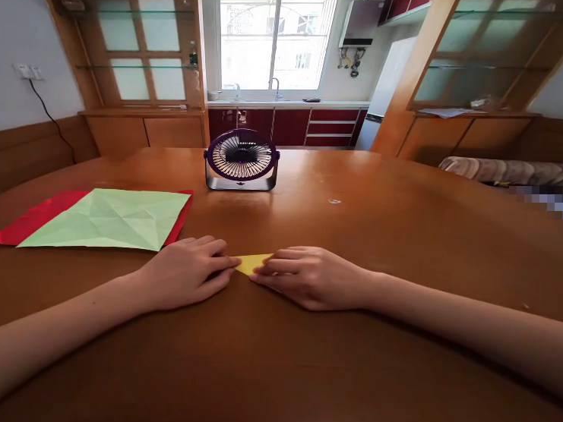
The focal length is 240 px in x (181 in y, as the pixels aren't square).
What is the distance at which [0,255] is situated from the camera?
11.35 inches

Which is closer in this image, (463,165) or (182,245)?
(182,245)

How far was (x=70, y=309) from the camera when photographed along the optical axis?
0.197 metres

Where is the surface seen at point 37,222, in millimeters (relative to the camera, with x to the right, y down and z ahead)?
(-428, 30, 357)

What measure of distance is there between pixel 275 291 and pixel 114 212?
0.341 m

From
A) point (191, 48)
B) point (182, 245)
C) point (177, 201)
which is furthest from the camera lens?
point (191, 48)

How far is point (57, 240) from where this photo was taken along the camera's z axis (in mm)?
318

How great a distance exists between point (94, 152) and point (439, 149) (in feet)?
8.451

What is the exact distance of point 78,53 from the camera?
1240 mm

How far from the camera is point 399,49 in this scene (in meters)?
2.430

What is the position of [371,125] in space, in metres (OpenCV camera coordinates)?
(0.890, -1.166, 2.591)

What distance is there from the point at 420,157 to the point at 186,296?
2.127m

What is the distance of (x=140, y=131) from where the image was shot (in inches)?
59.10

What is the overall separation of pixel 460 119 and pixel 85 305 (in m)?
2.367

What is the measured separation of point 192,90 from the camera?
1.594m

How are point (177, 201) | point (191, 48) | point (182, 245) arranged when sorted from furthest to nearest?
1. point (191, 48)
2. point (177, 201)
3. point (182, 245)

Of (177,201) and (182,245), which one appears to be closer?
(182,245)

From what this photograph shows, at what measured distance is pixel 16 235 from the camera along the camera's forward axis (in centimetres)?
32.0

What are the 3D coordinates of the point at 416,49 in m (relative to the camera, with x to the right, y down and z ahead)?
(0.903, -1.469, 1.716)

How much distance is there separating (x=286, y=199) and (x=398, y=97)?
1.858m

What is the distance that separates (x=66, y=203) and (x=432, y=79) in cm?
235.1

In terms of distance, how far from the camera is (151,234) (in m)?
0.358
